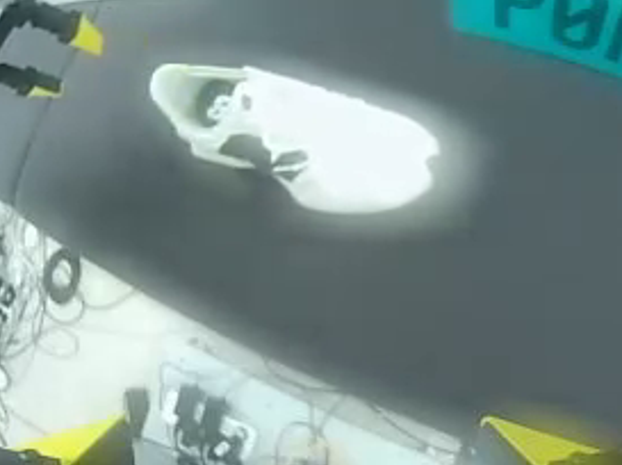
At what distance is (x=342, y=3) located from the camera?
1.749 ft

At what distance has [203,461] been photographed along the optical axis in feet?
3.676

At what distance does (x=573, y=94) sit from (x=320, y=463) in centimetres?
97.0

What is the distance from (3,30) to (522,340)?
54.4 cm

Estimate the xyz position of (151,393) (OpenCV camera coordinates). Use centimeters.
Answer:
(-49.3, 49.1, 136.9)

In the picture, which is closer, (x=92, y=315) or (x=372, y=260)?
(x=372, y=260)

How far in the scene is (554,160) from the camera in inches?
16.55

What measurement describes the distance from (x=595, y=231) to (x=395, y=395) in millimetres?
246

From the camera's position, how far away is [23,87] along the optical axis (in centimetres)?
42.7

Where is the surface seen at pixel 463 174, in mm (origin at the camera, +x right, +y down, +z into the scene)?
(147, -57, 448)

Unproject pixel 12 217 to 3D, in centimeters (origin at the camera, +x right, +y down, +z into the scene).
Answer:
(-125.3, -7.4, 174.6)

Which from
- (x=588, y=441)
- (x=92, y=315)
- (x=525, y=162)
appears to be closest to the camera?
(x=588, y=441)

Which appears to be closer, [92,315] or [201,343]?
[201,343]

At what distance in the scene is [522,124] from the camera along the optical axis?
43.8 cm

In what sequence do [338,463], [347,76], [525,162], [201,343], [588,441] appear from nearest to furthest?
[588,441]
[525,162]
[347,76]
[338,463]
[201,343]

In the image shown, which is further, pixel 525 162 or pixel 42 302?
pixel 42 302

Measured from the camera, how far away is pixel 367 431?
41.56 inches

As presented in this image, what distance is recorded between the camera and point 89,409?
1440 millimetres

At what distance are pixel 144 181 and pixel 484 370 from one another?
1.453ft

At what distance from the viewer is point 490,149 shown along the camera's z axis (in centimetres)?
44.4

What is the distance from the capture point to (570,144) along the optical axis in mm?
418

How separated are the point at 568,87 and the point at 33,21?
1.702 feet

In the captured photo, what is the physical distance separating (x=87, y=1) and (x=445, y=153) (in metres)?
0.667
